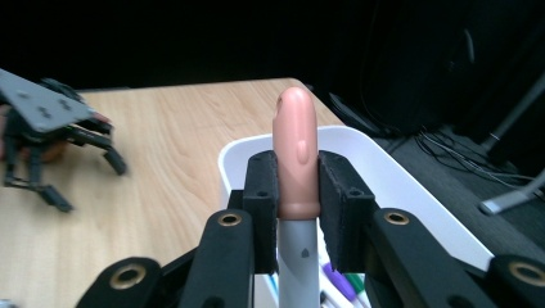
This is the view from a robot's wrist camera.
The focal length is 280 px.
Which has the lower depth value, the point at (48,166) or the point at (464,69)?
The point at (48,166).
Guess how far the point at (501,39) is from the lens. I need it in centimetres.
151.7 cm.
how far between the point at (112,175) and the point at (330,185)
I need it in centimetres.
39.8 cm.
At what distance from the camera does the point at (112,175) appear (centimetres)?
39.7 cm.
